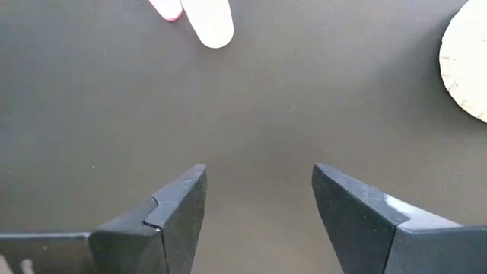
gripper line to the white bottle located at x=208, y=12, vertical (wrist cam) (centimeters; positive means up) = 7.7
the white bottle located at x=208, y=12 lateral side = left
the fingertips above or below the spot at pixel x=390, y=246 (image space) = above
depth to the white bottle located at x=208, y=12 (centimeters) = 17.7
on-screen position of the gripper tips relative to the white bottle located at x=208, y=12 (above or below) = below
